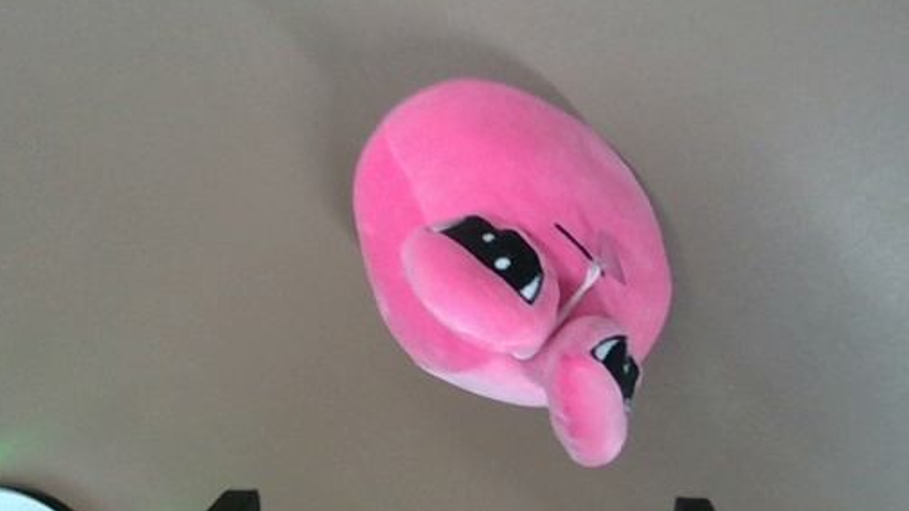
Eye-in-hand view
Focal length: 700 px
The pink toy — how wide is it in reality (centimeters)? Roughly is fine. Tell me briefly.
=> About 18 cm.
